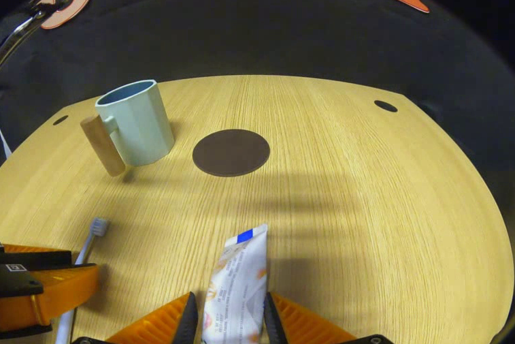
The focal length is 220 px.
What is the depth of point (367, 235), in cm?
16.7
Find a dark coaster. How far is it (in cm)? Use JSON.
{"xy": [230, 152], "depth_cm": 24.6}
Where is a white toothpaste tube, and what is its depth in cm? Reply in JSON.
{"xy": [239, 278], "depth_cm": 13.5}
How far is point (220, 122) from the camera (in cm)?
29.2
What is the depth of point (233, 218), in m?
0.192
